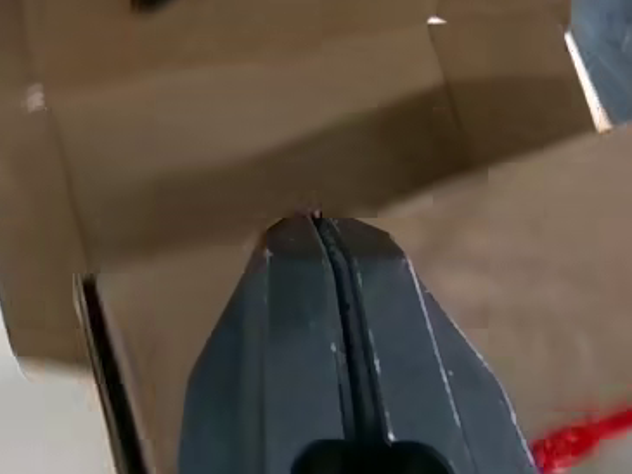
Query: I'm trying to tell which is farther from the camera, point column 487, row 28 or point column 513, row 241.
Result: Point column 487, row 28.
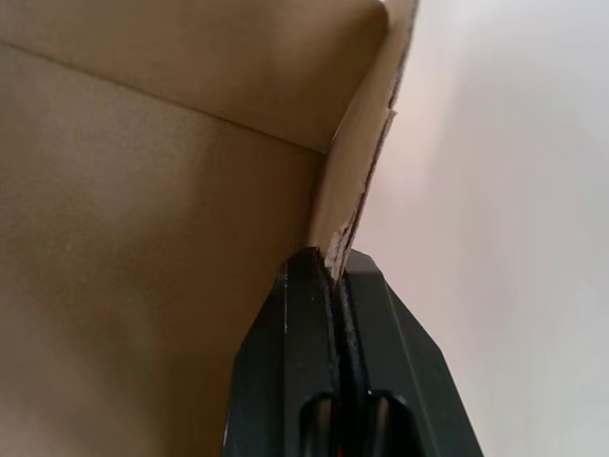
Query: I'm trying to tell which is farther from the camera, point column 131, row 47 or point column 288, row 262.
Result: Point column 131, row 47.
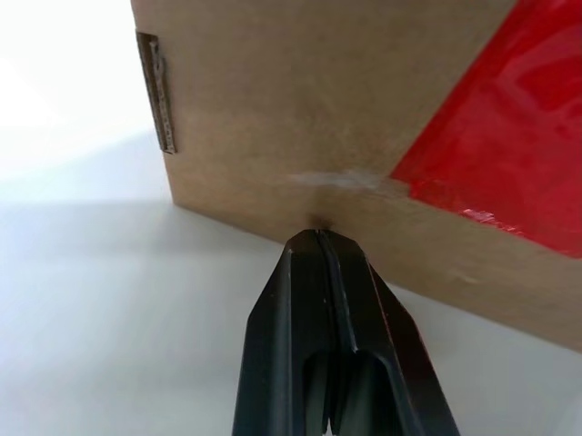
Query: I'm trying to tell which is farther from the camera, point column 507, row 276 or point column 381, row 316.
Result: Point column 507, row 276.
